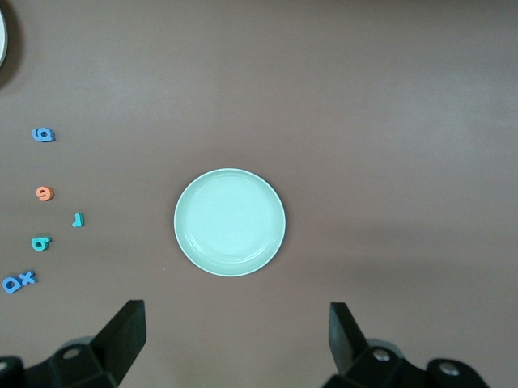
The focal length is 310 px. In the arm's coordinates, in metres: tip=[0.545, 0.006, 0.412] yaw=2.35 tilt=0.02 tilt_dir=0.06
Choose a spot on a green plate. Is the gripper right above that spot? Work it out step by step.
Green plate: pixel (229, 213)
Going straight down, the gripper lands at: (256, 197)
Error right in the picture ~ -0.050 m
Error up in the picture ~ -0.029 m
Picture right, in the arm's axes = (cos(yaw), sin(yaw)) = (cos(2.35), sin(2.35)) = (-0.703, 0.711)
Picture up, in the arm's axes = (-sin(yaw), cos(yaw)) = (-0.711, -0.703)
Move = error right * picture right + error up * picture up = -0.050 * (-0.703, 0.711) + (-0.029) * (-0.711, -0.703) = (0.056, -0.015) m
Target = tip + move = (0.545, 0.006) + (0.056, -0.015) = (0.601, -0.009) m
Distance to move = sqrt(0.056**2 + (-0.015)**2) = 0.058 m
Lined up (within 0.02 m)? 0.058 >= 0.02, so no
